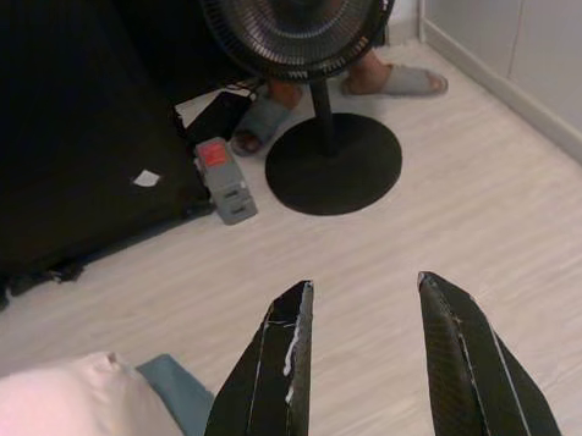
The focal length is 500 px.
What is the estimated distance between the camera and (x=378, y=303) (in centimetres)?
93.0

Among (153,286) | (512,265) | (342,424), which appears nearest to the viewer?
(342,424)

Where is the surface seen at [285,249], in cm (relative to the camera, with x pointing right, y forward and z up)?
(-0.9, 104.8, -6.7)

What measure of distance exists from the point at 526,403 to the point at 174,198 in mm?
1032

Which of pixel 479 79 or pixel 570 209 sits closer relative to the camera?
pixel 570 209

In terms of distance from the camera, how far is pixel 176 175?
1021 mm

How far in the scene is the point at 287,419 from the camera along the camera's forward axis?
0.07 m

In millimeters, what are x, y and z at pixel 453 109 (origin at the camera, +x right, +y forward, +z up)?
(402, 1208, 268)

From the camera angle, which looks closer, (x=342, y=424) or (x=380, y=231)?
(x=342, y=424)

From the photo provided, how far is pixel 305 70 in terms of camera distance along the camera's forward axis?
2.923ft

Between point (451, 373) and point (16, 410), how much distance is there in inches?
17.44

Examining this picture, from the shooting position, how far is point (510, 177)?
3.436ft

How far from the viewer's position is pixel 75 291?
108.4 centimetres

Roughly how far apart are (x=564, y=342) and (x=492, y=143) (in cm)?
48.5

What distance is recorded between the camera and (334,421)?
817 mm

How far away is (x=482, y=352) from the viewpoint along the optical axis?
0.255 ft

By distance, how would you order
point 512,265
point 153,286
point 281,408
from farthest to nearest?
point 153,286, point 512,265, point 281,408

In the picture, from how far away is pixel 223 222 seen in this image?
3.697 feet

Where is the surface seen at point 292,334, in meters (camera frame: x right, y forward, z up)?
(0.001, 0.088, -0.020)

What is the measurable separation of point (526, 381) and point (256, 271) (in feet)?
3.16

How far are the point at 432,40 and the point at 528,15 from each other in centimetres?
38.5

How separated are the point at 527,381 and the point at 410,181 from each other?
1.05 m

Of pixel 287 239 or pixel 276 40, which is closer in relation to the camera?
pixel 276 40
